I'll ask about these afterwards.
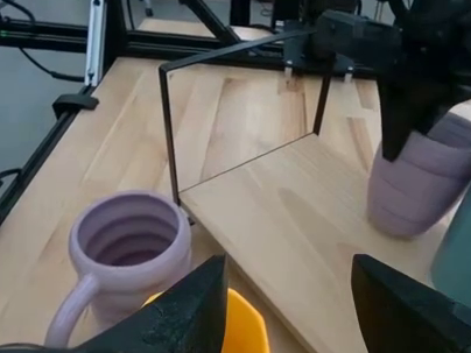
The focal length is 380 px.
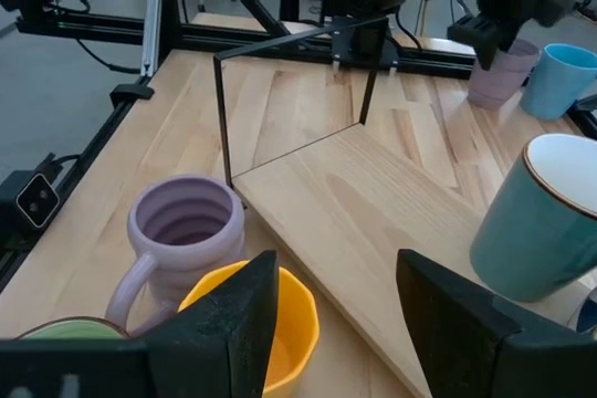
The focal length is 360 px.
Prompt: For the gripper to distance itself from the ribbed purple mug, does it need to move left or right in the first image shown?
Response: Left.

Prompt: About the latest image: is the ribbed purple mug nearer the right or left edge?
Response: Left.

